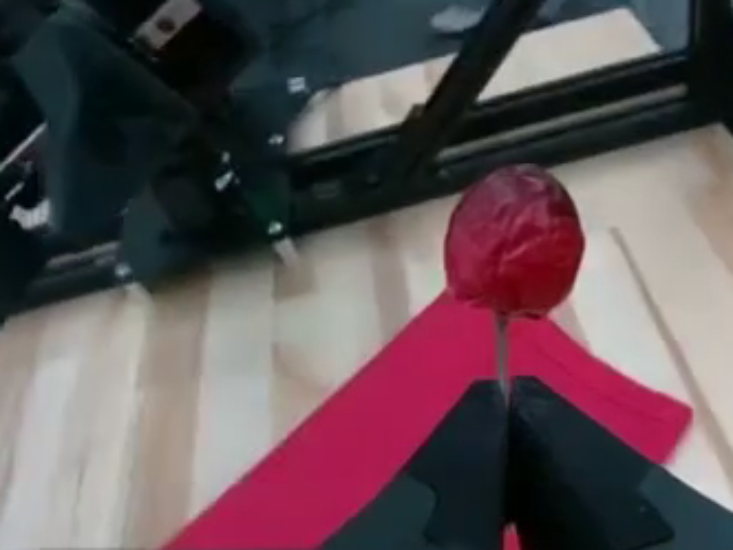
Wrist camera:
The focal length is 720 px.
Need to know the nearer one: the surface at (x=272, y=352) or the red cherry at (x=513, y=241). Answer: the red cherry at (x=513, y=241)
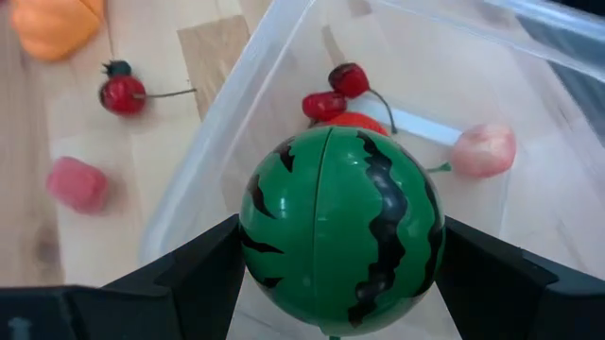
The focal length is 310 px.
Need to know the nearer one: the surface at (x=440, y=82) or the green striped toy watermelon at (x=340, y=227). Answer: the green striped toy watermelon at (x=340, y=227)
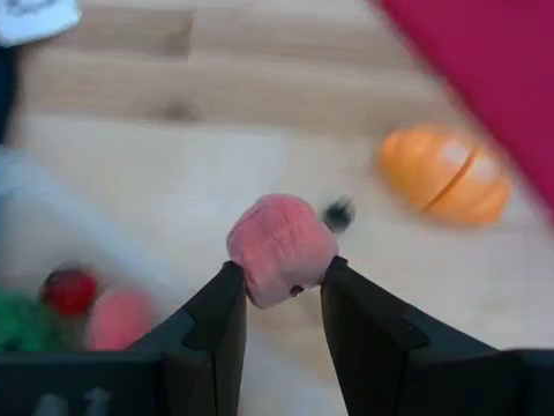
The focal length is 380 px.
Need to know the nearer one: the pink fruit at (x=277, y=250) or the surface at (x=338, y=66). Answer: the pink fruit at (x=277, y=250)
